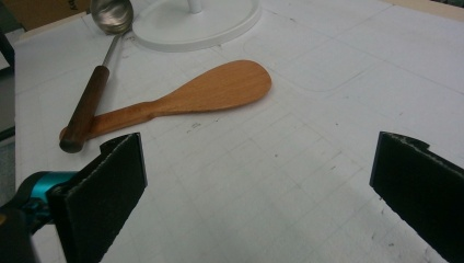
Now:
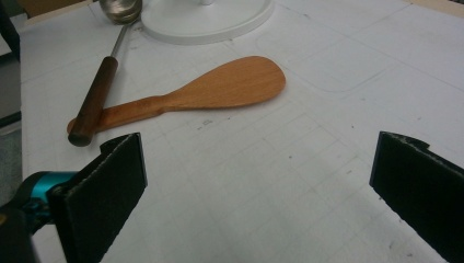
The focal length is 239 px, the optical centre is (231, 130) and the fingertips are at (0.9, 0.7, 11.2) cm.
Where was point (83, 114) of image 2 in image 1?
[75, 121]
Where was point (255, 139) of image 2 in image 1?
[242, 140]
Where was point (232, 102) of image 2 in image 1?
[220, 105]
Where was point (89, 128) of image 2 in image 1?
[80, 135]
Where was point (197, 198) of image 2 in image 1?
[186, 199]
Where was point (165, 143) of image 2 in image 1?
[155, 146]
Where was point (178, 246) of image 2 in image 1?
[168, 245]
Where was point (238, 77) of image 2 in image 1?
[225, 80]
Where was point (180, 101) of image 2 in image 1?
[169, 106]
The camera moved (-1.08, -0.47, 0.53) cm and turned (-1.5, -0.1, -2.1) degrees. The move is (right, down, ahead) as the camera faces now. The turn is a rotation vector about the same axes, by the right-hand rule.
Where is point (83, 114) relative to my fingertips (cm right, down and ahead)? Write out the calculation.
In image 1: (75, 121)
Lens distortion: small
Without the rotation = (75, 121) rotated by (1.5, 0.1, 2.1) degrees = (76, 109)
Parallax in x = 76 − 83 = -7 px, too small to triangulate
Depth ≈ 21.2 cm
Right of the camera ≈ -13.3 cm
Down from the camera ≈ -1.5 cm
Offset = (right, down, depth) − fingertips = (-13.3, -1.5, 21.2) − (0.9, 0.7, 11.2) = (-14.2, -2.2, 10.0) cm
Between the fingers? no
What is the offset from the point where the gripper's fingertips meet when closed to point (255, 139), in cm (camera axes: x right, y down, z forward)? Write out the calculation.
In image 1: (242, 140)
Lens distortion: small
Without the rotation = (242, 140) rotated by (1.5, 0.1, 2.1) degrees = (242, 134)
Parallax in x = 242 − 255 = -13 px
Pixels from centre = 242 − 231 = 11 px
Depth = (focal length × move right − pixels from centre × move ahead) ÷ parallax = (239 × (-1.08) − 11 × 0.53) ÷ (-13) = (-258.12 − 5.83) ÷ (-13) = -263.95 ÷ (-13) = 20.3 cm
Right of the camera = (x − centre x) × depth ÷ focal length = (255 − 231) × 20.3 ÷ 239 = 2.0 cm
Down from the camera = (y − centre y) × depth ÷ focal length = (139 − 130) × 20.3 ÷ 239 = 0.8 cm
Offset = (right, down, depth) − fingertips = (2.0, 0.8, 20.3) − (0.9, 0.7, 11.2) = (1.1, 0.1, 9.1) cm
Between the fingers? no
